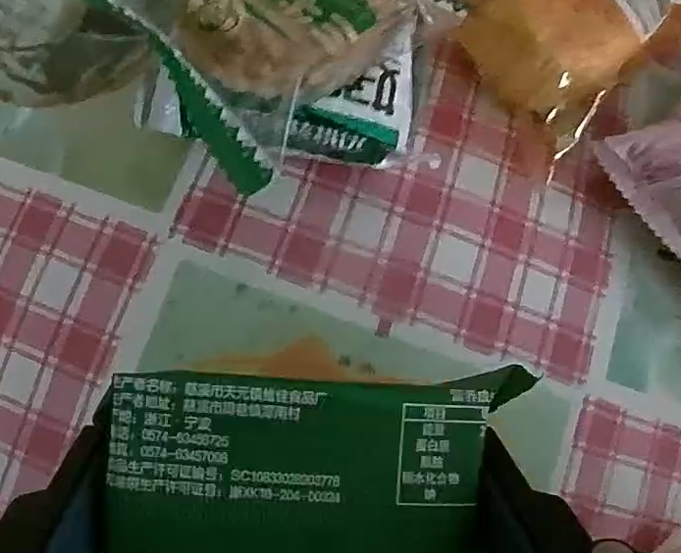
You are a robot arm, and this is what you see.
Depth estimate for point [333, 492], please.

9.7 cm

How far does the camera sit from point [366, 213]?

16.1 cm

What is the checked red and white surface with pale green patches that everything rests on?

A tablecloth

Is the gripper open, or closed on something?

The gripper is closed on a green packet, with its dark jaws on either side of it.

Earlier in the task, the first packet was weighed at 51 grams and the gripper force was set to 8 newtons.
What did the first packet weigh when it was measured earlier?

51 grams

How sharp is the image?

Somewhat soft and grainy

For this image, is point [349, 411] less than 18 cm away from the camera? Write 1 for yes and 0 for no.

1

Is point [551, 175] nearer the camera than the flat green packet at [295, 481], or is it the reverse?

the flat green packet at [295, 481]

